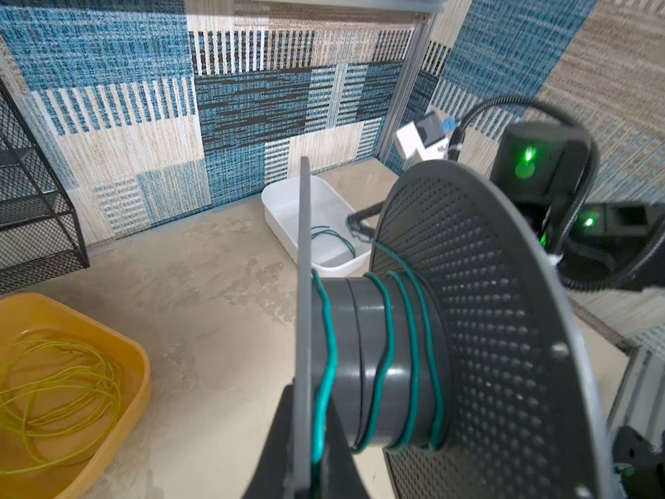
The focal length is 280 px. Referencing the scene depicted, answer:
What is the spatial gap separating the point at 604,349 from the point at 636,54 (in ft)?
1.61

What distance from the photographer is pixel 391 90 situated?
788 mm

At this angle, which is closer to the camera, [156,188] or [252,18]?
[252,18]

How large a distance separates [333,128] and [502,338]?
2.385 feet

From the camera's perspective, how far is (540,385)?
0.250 ft

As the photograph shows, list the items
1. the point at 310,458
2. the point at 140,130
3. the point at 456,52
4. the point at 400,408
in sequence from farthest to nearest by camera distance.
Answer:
1. the point at 456,52
2. the point at 140,130
3. the point at 400,408
4. the point at 310,458

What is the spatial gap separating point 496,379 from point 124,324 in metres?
0.50

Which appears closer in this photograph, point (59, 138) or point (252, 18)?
point (59, 138)

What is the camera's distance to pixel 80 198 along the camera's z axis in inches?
17.37

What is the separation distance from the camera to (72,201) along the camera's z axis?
43.6cm

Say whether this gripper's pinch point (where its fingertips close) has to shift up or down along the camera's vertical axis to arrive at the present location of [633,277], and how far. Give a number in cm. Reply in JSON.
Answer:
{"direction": "up", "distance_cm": 2.6}

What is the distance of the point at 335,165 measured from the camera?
836 millimetres

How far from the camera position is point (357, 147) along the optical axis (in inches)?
33.57

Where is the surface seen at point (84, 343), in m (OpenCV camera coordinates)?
(-0.350, 0.123, 0.368)

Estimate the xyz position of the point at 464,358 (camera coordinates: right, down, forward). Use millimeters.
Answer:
(47, 37, 107)

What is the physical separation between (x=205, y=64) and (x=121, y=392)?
0.48 metres

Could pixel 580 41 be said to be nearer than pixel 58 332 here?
No

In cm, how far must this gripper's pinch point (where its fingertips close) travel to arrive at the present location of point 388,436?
3.8

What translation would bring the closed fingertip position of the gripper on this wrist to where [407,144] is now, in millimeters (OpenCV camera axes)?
(90, -157, 215)

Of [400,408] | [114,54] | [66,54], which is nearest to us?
[400,408]

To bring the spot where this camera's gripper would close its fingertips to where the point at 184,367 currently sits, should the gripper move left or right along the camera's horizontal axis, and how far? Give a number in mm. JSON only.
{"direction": "left", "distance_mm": 208}

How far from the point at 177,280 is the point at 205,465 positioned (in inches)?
10.68

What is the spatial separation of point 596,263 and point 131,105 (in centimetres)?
61.7

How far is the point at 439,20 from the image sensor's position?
673 millimetres

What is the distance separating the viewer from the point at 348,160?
86.1 cm

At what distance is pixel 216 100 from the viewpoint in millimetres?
494

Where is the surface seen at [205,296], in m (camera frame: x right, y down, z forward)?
(-0.224, 0.076, 0.472)
